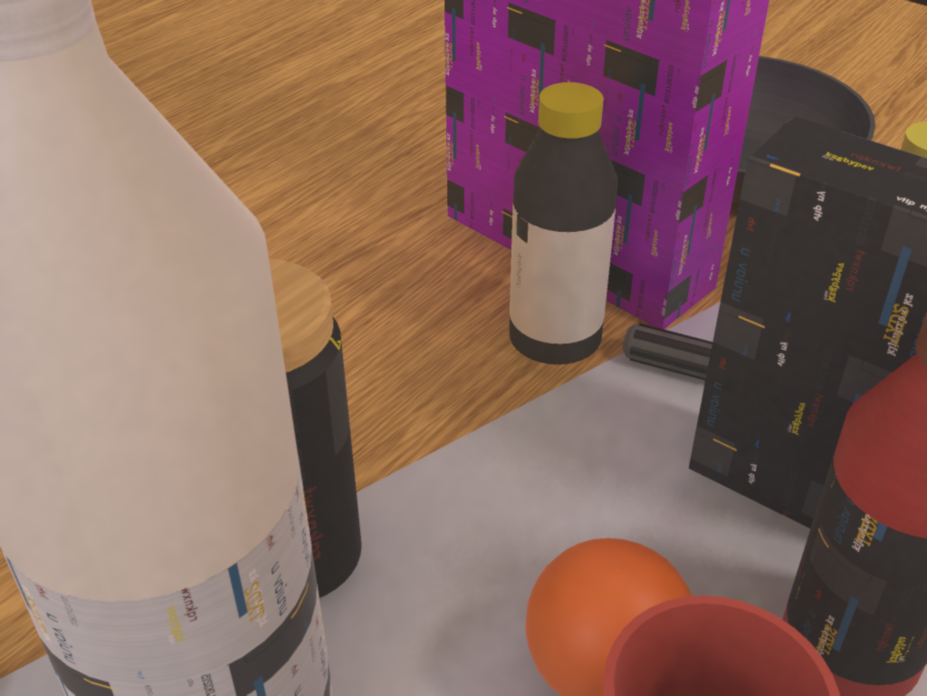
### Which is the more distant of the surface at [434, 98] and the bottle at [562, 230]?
surface at [434, 98]

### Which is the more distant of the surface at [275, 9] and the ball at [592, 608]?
surface at [275, 9]

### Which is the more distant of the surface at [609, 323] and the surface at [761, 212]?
surface at [609, 323]

